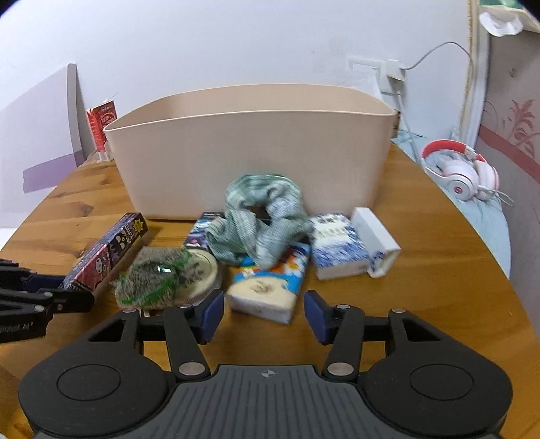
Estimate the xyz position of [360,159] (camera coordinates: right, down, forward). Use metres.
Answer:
(0.079, -0.067, 0.198)

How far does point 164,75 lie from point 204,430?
2.420 ft

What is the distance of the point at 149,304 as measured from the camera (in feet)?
0.50

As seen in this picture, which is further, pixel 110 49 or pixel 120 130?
pixel 110 49

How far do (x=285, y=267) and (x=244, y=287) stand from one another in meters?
0.03

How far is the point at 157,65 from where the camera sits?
516 mm

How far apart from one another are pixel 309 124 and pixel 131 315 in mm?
171

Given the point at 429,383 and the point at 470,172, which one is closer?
the point at 429,383

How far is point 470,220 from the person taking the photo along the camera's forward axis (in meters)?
0.40

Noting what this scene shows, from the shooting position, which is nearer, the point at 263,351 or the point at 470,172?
the point at 263,351

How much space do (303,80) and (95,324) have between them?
2.137ft

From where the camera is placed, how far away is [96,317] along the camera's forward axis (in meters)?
0.17

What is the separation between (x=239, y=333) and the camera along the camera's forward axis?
0.17 m

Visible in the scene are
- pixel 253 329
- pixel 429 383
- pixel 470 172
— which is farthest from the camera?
pixel 470 172

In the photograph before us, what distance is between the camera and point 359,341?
0.07 meters

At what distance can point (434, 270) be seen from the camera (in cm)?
20.1

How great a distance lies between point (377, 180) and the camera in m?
0.23

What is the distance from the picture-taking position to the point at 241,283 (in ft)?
0.58

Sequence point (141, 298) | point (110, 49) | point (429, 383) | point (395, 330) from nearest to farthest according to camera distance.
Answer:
point (429, 383) → point (395, 330) → point (141, 298) → point (110, 49)

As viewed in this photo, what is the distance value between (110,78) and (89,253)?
660mm

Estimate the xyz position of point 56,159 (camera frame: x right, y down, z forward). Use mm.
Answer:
(-681, -253, 573)

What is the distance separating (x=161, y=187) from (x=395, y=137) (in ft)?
1.63

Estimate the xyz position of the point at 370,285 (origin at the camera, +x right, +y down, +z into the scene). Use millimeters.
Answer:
(86, 40, 195)
